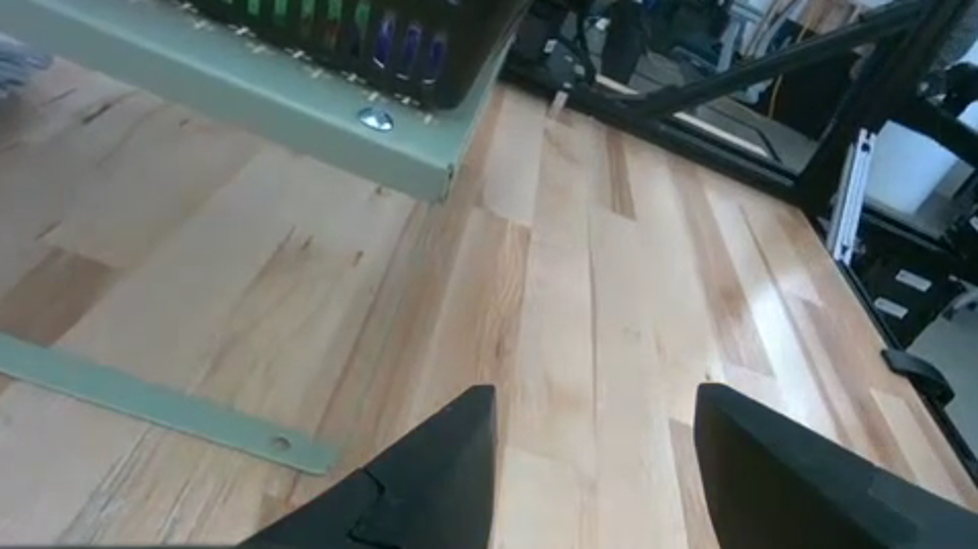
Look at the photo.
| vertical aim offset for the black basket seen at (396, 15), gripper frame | up by 0.065 m |
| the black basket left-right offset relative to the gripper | left by 0.048 m |
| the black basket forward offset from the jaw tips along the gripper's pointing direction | 0.088 m |
